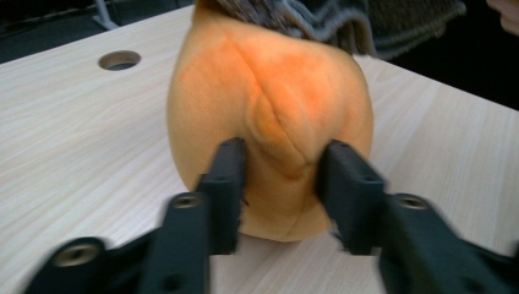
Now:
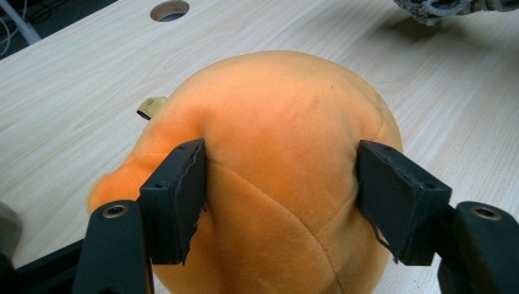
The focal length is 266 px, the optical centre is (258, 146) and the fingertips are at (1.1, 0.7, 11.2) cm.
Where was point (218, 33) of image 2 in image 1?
[167, 87]
